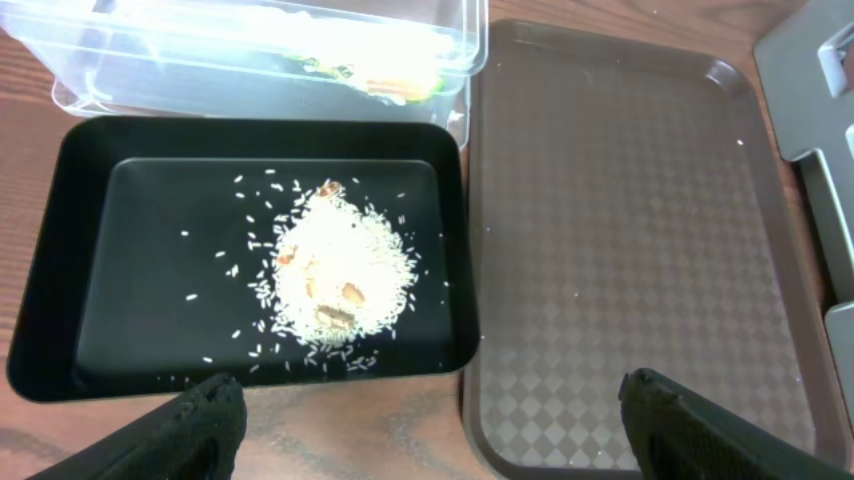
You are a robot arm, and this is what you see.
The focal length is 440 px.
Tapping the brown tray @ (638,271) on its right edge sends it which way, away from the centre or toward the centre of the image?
toward the centre

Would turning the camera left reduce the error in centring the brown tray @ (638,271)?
no

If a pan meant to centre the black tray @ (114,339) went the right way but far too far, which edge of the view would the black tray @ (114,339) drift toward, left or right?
right

